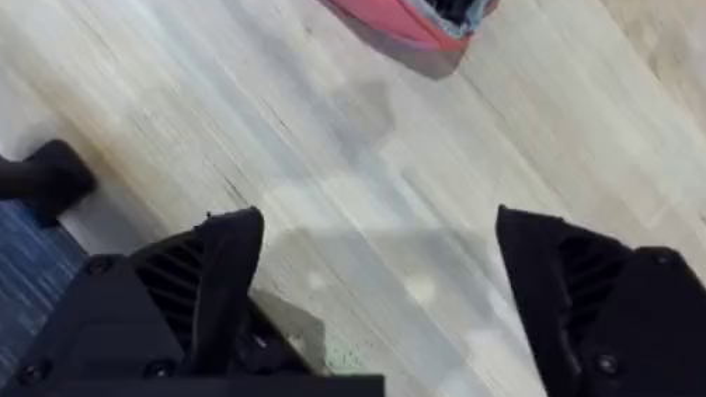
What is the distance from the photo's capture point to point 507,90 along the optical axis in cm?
41.8

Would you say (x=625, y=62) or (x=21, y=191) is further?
(x=625, y=62)

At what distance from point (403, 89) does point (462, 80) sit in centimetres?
5.0

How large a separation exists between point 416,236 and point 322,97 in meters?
0.135

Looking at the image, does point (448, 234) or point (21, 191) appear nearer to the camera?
point (21, 191)

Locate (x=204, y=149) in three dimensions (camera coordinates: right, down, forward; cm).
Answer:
(-11.5, -3.8, 40.2)

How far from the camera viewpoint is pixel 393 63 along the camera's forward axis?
1.348 feet

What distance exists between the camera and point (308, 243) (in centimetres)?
41.0

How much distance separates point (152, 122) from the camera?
0.399m

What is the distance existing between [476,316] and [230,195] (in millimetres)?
221

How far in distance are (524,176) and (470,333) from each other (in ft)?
0.452

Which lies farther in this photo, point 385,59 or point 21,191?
point 385,59

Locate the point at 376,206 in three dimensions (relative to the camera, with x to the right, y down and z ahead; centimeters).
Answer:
(1.9, 0.7, 41.4)

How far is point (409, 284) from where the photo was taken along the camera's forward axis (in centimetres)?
41.7

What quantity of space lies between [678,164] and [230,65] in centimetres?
38.6

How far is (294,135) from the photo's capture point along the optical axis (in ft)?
1.336

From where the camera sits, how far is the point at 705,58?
0.431 m

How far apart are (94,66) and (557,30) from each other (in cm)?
37.0

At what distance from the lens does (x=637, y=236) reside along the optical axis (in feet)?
1.413

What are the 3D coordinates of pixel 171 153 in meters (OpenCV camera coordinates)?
(-0.139, -0.035, 0.401)

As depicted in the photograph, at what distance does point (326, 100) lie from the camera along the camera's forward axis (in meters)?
0.408
